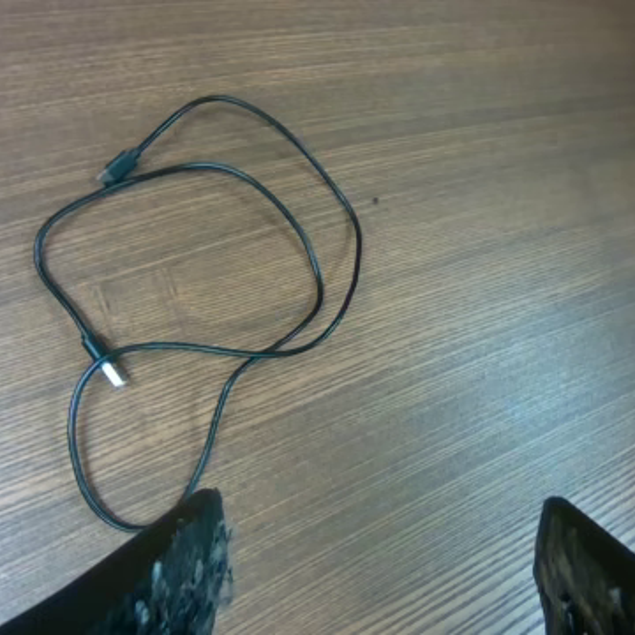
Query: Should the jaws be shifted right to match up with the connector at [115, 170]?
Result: No
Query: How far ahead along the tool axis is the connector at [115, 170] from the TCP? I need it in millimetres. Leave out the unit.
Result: 257
